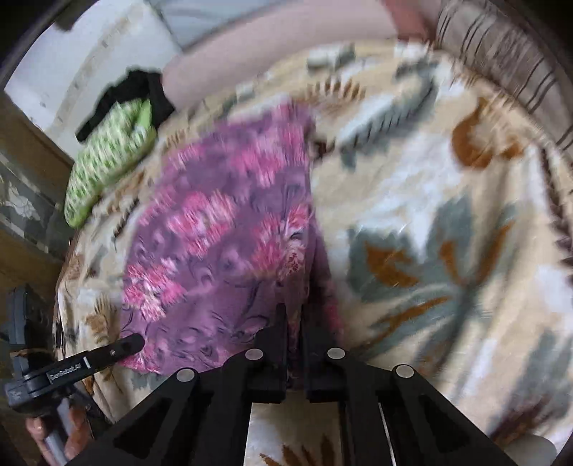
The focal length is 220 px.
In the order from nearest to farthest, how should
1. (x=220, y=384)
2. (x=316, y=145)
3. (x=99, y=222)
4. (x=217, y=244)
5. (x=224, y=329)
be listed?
(x=220, y=384)
(x=224, y=329)
(x=217, y=244)
(x=316, y=145)
(x=99, y=222)

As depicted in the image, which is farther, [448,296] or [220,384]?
[448,296]

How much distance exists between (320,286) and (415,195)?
0.344 feet

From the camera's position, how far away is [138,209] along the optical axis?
1.170ft

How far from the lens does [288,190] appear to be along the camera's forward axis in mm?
153

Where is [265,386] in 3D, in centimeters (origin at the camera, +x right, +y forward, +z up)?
(-0.7, 6.4, -4.5)

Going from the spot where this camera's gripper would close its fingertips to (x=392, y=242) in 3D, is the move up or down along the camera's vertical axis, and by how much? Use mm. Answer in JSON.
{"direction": "up", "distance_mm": 44}

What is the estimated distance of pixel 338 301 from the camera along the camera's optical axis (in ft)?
0.46

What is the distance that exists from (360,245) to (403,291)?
47mm

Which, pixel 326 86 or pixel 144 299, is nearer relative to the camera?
pixel 144 299

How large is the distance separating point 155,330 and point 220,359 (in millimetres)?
70

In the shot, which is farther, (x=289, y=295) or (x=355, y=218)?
(x=355, y=218)

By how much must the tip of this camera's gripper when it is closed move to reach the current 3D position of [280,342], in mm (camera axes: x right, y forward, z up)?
(-4, -46, 1)

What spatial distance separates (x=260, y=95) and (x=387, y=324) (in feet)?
1.51

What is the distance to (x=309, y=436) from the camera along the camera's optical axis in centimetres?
10.6

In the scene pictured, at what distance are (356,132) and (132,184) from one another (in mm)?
521

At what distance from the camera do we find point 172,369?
0.13 m

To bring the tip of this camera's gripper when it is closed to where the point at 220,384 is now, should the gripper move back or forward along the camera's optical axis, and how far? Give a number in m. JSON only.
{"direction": "back", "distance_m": 0.069}

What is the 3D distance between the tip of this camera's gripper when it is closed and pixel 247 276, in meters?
0.04

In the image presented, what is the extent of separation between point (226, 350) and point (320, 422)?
0.08 metres

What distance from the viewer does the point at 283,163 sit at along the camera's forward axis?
0.16 meters

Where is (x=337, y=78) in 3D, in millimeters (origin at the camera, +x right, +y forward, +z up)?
(87, 289, 307)

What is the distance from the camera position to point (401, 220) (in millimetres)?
146

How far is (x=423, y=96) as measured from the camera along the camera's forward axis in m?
0.19

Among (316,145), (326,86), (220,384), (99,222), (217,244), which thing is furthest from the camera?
(99,222)

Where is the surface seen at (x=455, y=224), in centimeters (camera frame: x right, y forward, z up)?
(12.0, 12.4, 2.1)

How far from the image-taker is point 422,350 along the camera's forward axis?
0.10m
